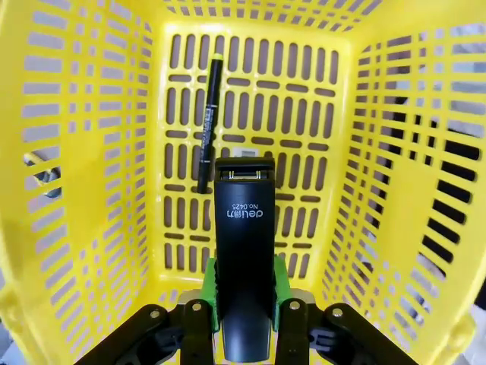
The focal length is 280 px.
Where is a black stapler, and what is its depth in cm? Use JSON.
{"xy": [243, 258], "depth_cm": 11.5}
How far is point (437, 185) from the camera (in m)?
0.138
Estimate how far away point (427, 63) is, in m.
0.138
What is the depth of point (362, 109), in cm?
22.5
